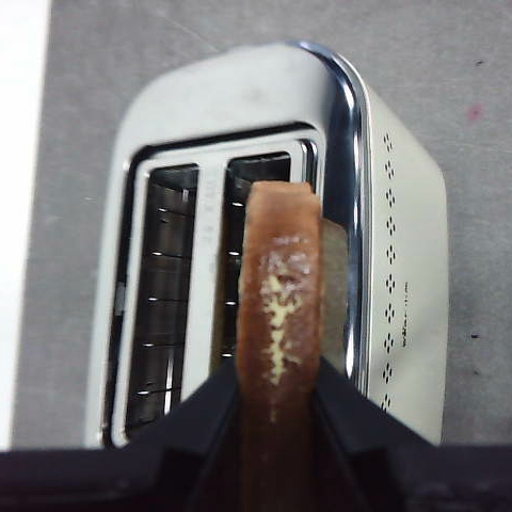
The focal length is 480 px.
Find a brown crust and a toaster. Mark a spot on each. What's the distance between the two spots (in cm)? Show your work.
Brown crust: at (281, 282), depth ≈ 9.7 cm
Toaster: at (281, 111), depth ≈ 22.4 cm
Difference in the image plane ≈ 7.2 cm
Depth difference = 22.4 - 9.7 = 12.7 cm
Straight-line distance = √(difference in the image plane² + depth difference²) = √(7.2² + 12.7²) = 14.6 cm
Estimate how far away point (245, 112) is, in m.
0.235
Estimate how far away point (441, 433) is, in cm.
33.9
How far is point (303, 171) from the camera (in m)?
0.214
